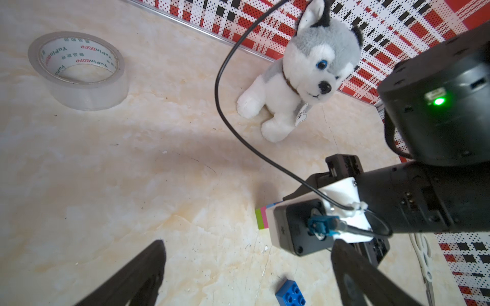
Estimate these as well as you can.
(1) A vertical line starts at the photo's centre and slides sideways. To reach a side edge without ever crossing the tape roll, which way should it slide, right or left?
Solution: Right.
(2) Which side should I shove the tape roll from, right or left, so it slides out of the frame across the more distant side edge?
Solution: Left.
